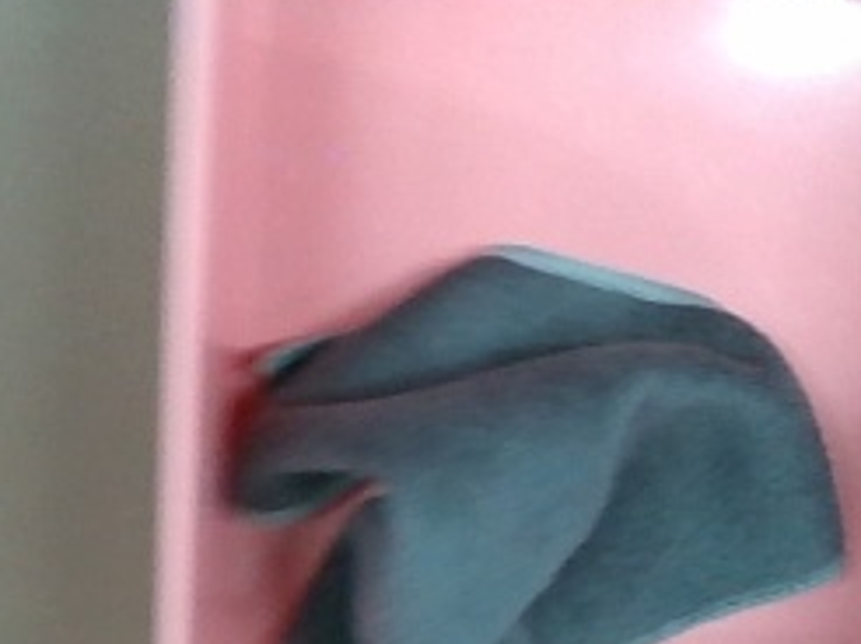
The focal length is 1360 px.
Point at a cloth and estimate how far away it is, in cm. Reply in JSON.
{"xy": [575, 467], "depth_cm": 35.6}
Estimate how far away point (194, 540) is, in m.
0.32
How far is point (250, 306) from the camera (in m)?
0.39
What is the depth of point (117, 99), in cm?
37.7
